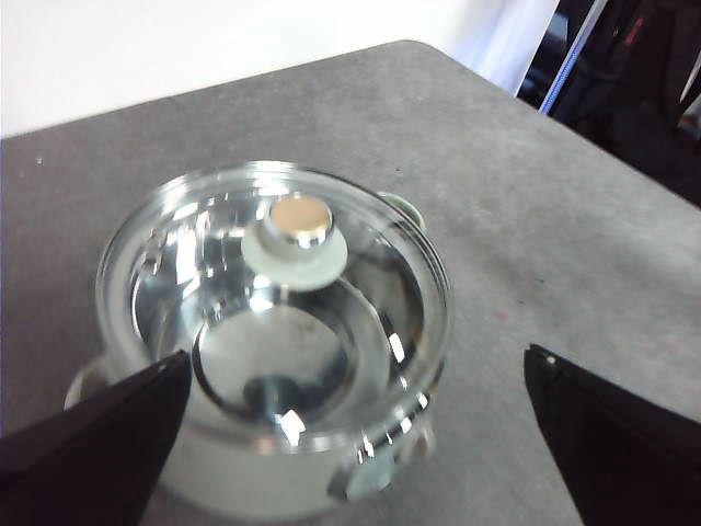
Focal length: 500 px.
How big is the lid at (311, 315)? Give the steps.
Real span ≈ 23.7 cm
Endpoints: (104, 256), (444, 353)
Span in the image = √((444 - 104)² + (353 - 256)²) = 354 px
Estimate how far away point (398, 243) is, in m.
0.416
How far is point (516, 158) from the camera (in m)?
0.777
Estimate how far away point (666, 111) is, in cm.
143.0
